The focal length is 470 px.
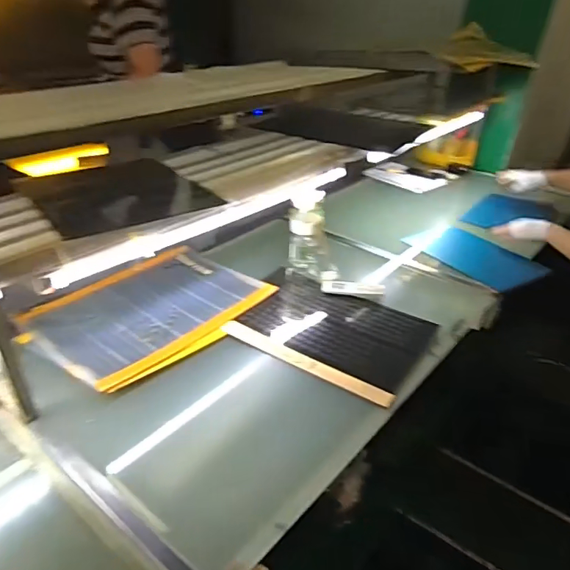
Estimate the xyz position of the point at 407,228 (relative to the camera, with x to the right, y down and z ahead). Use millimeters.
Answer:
(621, -280, 2479)

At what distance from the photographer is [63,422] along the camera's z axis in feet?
2.979

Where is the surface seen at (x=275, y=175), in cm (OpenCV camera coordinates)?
(-3.5, -33.9, 152.0)

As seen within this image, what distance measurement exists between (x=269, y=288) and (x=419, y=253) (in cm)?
87.4

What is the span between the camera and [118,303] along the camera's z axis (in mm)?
1244

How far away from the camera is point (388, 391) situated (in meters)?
1.045

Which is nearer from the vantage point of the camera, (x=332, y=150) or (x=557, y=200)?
(x=332, y=150)

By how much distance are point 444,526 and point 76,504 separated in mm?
1498

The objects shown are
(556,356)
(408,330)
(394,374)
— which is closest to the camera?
(394,374)

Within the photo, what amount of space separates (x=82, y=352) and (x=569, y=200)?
2208 millimetres

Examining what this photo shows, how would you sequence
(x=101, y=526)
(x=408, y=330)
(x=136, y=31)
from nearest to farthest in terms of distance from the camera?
(x=101, y=526) < (x=408, y=330) < (x=136, y=31)

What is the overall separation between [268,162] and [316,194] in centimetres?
21.7

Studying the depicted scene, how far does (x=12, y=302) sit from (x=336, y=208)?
162.2cm

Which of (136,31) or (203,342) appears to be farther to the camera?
(136,31)

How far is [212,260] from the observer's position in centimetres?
145.6

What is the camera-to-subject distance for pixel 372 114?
1.952 meters

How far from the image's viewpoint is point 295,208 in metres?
1.389

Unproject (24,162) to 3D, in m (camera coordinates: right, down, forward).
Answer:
(-1.284, -0.595, 2.320)

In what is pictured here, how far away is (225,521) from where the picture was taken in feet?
2.775

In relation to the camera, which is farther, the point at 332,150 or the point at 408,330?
the point at 332,150

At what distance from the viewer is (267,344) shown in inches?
44.83

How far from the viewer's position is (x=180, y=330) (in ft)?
3.827

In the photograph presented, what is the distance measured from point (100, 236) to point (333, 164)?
842mm
